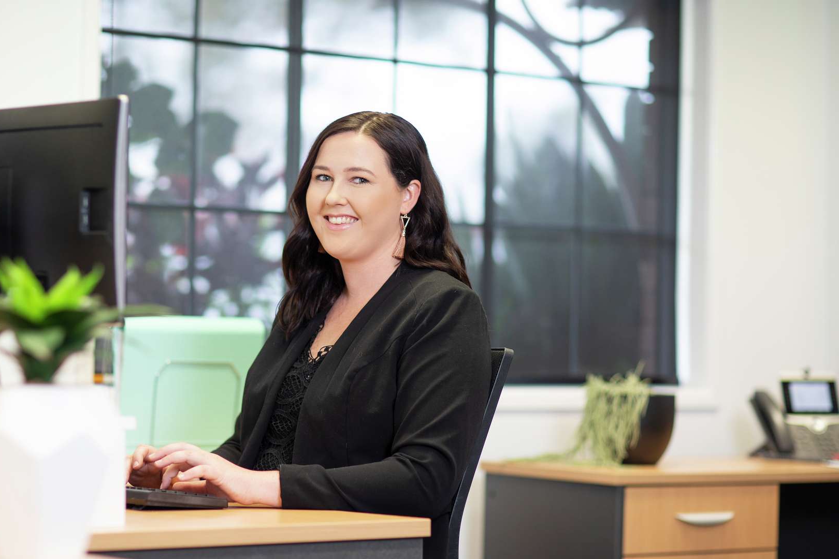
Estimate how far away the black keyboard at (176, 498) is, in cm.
248.1
